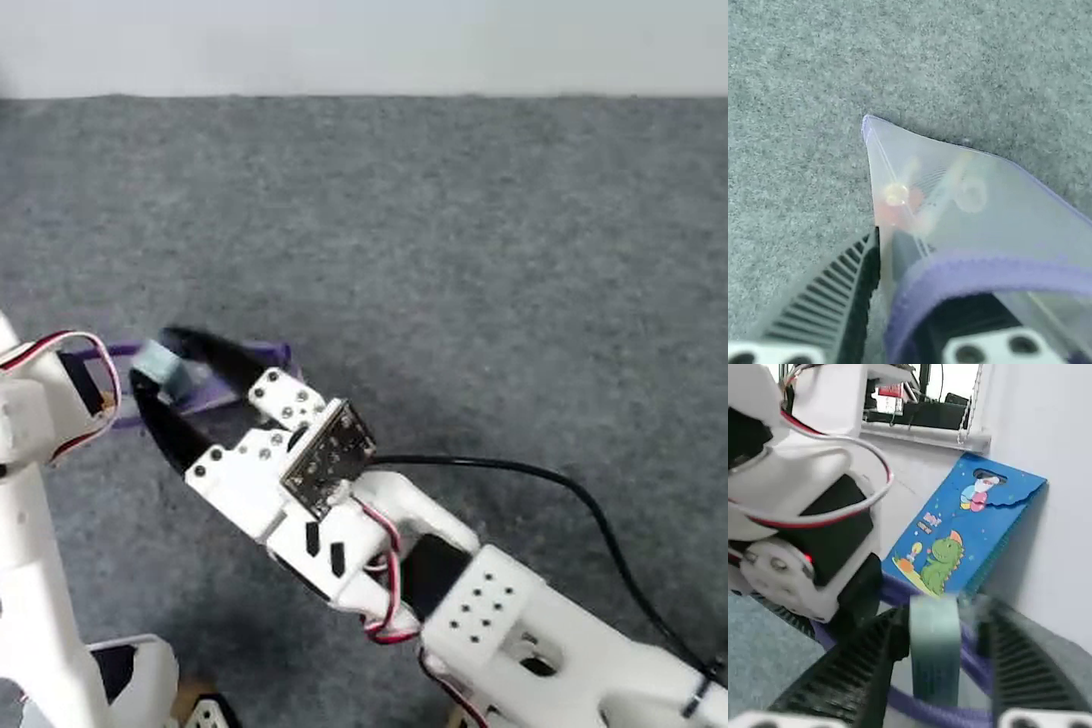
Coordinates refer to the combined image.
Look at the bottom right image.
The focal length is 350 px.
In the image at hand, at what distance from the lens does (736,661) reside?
39.5cm

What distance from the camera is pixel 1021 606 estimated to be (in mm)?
552

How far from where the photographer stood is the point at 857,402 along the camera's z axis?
147mm

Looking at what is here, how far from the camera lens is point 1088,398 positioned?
453 millimetres

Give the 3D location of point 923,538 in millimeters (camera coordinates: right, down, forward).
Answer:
(23, -13, 607)

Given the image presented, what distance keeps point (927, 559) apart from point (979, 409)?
0.946 ft

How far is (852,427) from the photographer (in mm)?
147

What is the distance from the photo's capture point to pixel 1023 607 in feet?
1.81

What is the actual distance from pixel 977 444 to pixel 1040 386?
139 mm

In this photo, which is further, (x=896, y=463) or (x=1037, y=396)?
(x=896, y=463)

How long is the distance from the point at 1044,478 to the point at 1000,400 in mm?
170

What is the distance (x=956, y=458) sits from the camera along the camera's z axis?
0.69 m

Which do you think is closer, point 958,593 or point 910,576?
point 958,593

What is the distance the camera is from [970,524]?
54.6cm

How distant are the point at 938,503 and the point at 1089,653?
1.118 ft

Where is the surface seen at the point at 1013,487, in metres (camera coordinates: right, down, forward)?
(0.162, -0.091, 0.529)

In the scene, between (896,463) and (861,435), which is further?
(861,435)

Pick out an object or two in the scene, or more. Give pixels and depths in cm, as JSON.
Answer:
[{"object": "blue gift bag", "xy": [974, 535], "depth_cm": 52.9}]
